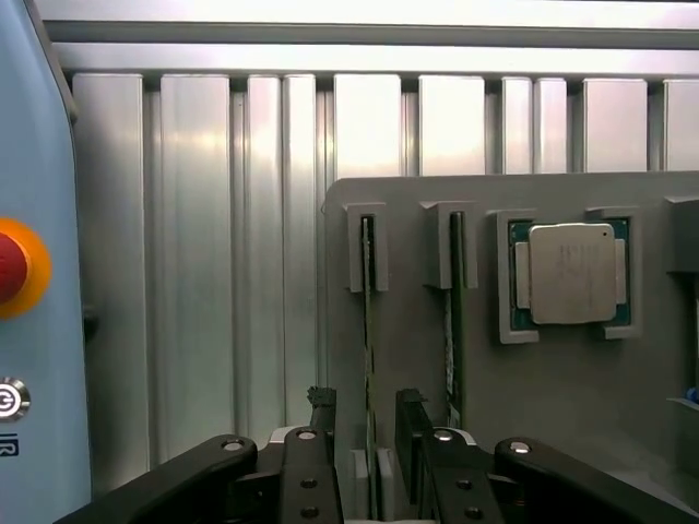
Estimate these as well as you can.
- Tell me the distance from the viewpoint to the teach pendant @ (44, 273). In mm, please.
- approx. 157mm
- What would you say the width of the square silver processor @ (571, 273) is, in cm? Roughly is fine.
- approx. 4cm
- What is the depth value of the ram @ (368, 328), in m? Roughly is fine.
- approx. 0.18m
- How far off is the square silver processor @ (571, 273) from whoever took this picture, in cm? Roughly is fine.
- approx. 18cm
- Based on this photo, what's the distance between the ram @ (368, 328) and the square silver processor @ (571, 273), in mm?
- approx. 91mm
